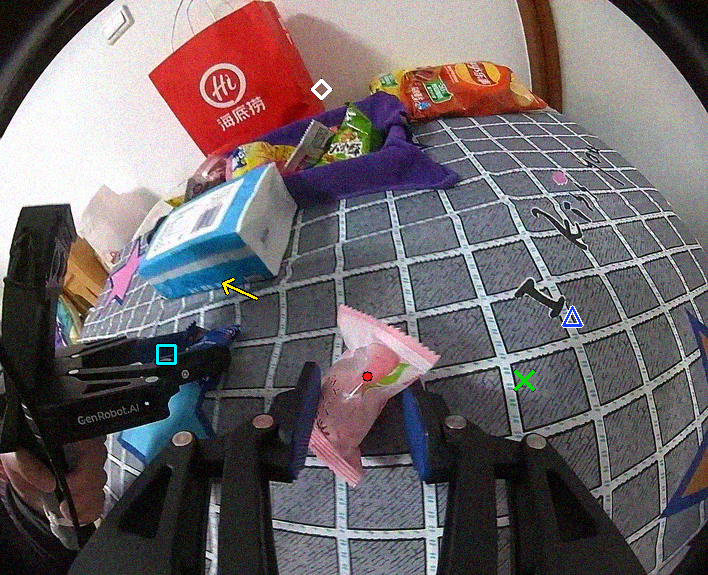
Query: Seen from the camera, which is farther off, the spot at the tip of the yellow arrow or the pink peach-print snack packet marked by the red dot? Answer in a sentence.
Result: In terms of distance to the camera, between the spot at the tip of the yellow arrow and the pink peach-print snack packet marked by the red dot the larger belongs to the spot at the tip of the yellow arrow.
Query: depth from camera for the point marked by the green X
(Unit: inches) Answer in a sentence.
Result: The z-distance from the camera to the point marked by the green X is 4.2 in.
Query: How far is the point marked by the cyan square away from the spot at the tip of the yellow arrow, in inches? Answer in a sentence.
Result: The segment joining the point marked by the cyan square and the spot at the tip of the yellow arrow has a length of 3.1 in.
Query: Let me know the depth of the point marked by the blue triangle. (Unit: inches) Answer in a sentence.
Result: The distance between the lens and the point marked by the blue triangle is 4.5 in.
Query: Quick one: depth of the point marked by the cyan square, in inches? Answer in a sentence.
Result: The camera is separated from the point marked by the cyan square by 6.5 in.
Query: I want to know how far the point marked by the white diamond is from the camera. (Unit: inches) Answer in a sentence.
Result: The distance from the camera to the point marked by the white diamond is 16.2 in.
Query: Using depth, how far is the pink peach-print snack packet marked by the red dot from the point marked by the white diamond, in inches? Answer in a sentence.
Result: The actual distance between the pink peach-print snack packet marked by the red dot and the point marked by the white diamond is close to 21.5 in.
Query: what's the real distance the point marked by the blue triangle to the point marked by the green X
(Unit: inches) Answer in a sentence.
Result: The Euclidean distance from the point marked by the blue triangle to the point marked by the green X measures 1.8 in.
